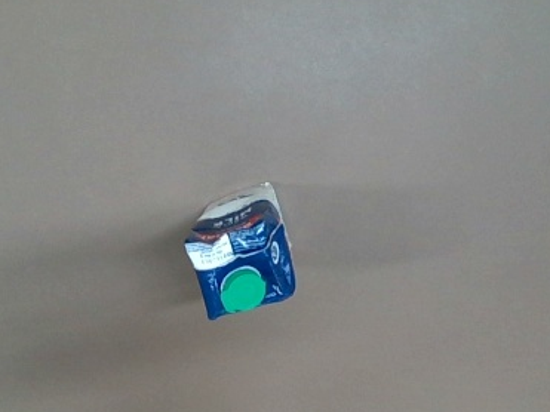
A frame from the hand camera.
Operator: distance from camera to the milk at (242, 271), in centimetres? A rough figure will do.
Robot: 42 centimetres
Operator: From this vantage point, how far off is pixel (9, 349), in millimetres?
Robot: 631 millimetres
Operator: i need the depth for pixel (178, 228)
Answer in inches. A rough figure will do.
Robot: 24 inches
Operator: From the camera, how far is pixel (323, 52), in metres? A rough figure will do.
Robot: 0.60 metres
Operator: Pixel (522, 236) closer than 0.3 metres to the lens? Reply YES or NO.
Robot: NO
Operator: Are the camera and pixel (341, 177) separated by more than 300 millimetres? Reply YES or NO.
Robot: YES
